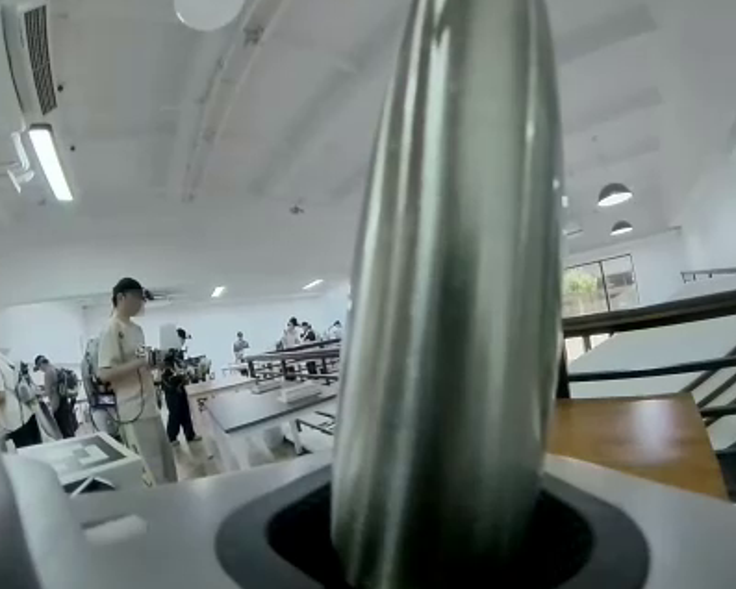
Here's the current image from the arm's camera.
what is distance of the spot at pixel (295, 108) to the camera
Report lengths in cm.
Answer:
about 294.7 cm
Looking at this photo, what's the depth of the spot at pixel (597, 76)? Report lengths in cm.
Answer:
about 209.6 cm
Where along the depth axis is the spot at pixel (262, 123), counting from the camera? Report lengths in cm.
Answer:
about 309.8 cm
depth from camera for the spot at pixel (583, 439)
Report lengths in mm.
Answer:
about 503 mm
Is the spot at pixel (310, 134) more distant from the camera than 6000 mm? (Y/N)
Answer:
N
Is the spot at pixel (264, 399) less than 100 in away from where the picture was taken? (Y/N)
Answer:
Y
